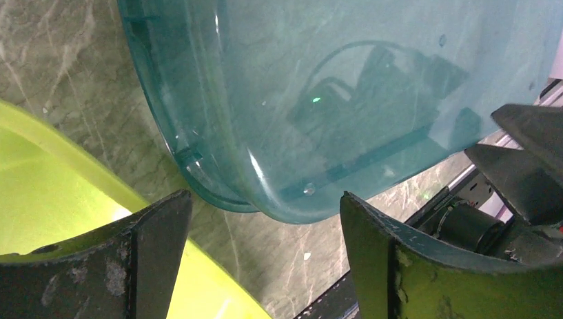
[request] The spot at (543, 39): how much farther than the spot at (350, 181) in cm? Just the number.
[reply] 8.6
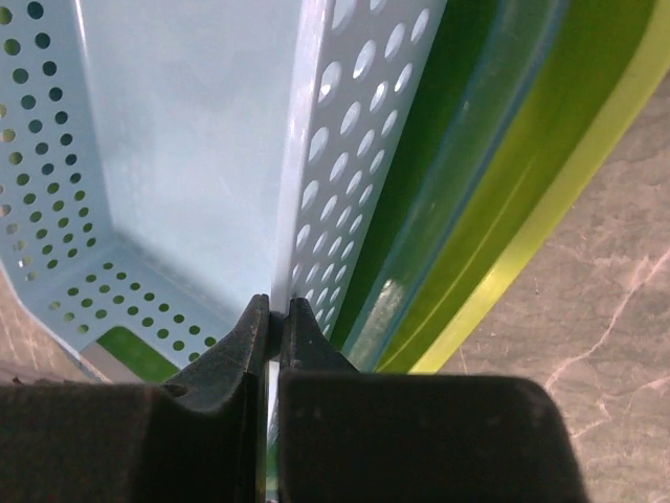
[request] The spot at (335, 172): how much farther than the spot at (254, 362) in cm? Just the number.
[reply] 3.4
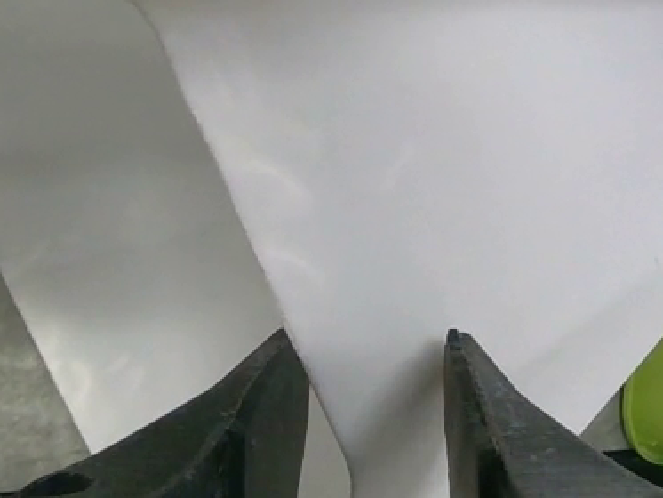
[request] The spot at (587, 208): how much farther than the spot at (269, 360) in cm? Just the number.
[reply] 6.5
